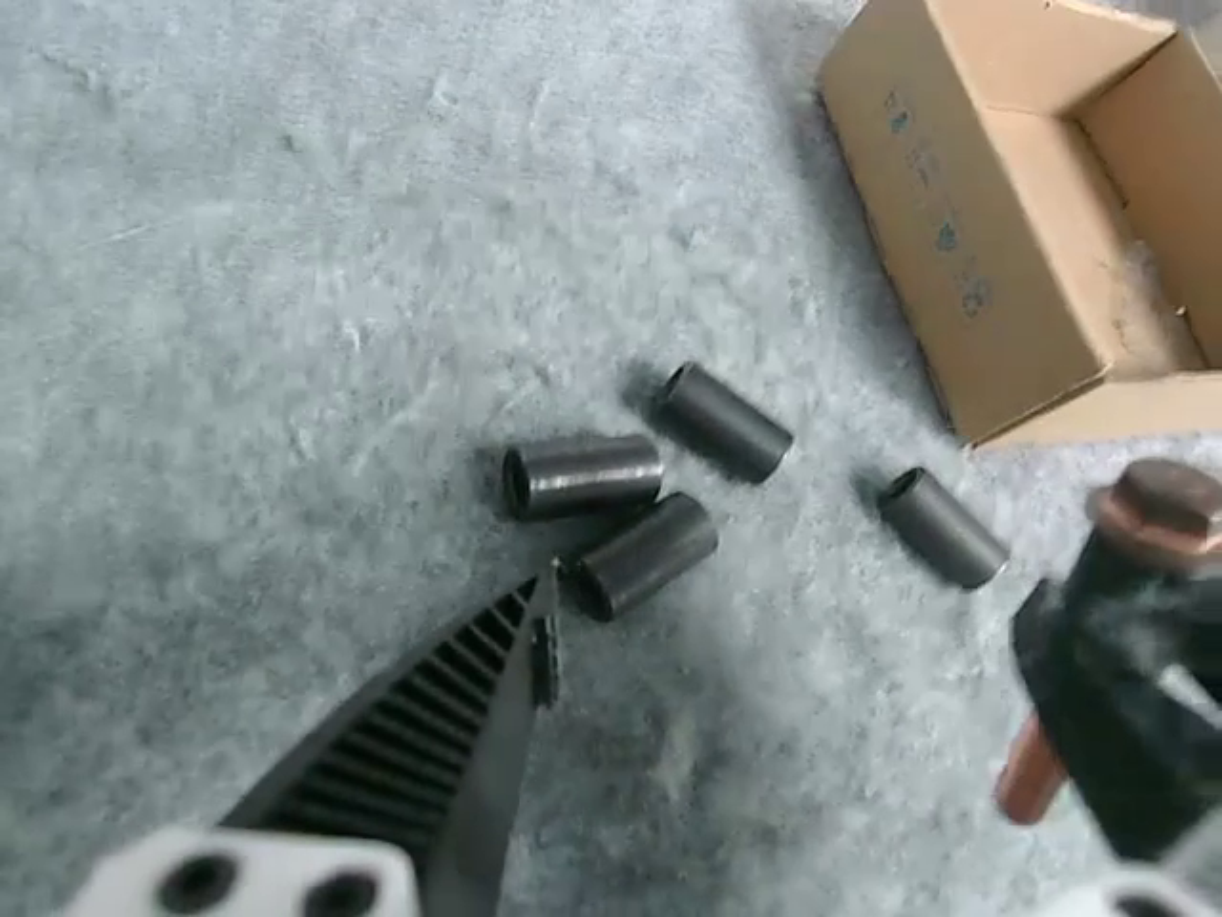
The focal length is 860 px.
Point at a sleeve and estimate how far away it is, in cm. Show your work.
Position in the image: (583, 478)
Opposite edges: (503, 487), (659, 457)
Apparent size = sqrt((659 - 503)^2 + (487 - 457)^2) = 159 px
True size: about 3.7 cm
Distance from the camera = focal length * true size / apparent size = 860 * 3.7 / 159 = 20.0 cm
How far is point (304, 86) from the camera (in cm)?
22.6
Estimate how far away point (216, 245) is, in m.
0.198
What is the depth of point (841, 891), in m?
0.195
